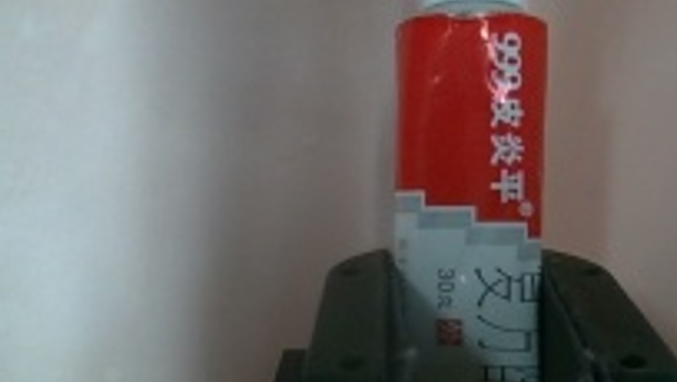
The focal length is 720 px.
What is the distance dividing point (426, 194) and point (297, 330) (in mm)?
62

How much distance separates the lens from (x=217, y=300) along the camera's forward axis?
14.1 centimetres

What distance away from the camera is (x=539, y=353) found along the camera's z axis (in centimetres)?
9.0

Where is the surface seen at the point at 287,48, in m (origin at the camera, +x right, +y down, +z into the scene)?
(-0.010, -0.027, 0.144)

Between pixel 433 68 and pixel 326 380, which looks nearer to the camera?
pixel 326 380

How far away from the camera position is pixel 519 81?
0.092 metres

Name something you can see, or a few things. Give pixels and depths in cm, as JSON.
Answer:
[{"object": "ointment tube", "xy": [472, 267], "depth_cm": 9.2}]

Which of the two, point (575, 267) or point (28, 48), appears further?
point (28, 48)

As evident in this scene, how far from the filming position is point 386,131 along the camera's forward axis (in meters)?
0.150

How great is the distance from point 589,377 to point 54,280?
0.097 m

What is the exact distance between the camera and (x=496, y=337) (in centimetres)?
9.0

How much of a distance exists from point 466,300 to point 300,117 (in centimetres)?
6.5

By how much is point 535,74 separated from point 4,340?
0.101m

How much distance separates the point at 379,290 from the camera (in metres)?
0.091

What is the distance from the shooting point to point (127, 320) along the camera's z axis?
13.6cm

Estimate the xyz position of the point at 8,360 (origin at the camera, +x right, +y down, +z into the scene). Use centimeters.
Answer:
(-5.8, 3.0, 13.0)

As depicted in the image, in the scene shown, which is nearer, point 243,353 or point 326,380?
point 326,380

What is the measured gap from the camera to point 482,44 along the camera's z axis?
9.2cm
